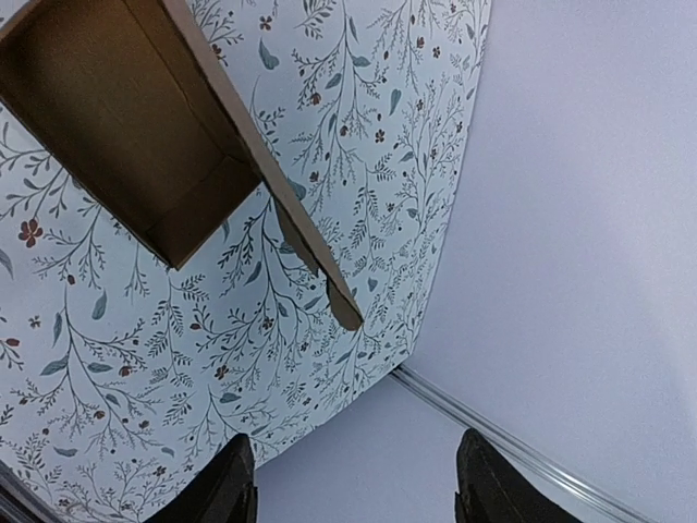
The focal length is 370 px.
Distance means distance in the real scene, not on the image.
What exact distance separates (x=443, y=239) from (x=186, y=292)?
1.570ft

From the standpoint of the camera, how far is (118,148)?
20.7 centimetres

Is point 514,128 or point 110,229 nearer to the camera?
point 110,229

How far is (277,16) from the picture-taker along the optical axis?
246mm

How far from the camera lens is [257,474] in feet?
1.85

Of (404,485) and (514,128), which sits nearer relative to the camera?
(514,128)

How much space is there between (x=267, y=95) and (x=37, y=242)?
0.21 metres

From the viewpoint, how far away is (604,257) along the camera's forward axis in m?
0.47

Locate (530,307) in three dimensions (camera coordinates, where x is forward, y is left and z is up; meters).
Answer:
(0.580, -0.309, -0.083)

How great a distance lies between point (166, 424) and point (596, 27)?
2.421 feet

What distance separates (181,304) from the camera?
30.2cm

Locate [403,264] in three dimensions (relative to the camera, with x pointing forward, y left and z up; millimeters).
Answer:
(578, -84, -8)

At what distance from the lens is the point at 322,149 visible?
35.0cm

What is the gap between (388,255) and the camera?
0.53 metres

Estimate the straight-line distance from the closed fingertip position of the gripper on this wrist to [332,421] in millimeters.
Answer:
665

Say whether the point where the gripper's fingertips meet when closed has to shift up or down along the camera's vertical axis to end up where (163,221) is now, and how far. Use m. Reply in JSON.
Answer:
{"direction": "up", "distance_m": 0.080}

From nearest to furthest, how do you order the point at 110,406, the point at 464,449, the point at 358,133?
the point at 464,449, the point at 110,406, the point at 358,133

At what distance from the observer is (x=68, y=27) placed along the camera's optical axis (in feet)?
0.47

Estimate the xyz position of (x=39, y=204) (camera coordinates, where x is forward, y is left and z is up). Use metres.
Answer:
(0.179, 0.200, 0.035)

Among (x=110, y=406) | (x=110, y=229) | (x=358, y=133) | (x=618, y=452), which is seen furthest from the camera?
(x=618, y=452)

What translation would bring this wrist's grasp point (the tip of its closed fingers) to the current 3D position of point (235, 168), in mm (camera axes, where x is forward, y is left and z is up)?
(169, 86, 120)

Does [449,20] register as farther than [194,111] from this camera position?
Yes

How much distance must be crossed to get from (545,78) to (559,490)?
2.512ft

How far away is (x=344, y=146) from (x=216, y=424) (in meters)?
0.36

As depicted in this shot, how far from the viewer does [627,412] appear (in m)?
0.48

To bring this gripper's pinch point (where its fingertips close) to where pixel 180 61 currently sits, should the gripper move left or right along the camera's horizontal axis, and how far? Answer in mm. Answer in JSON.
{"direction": "left", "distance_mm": 111}

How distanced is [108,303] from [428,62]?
42.8 cm
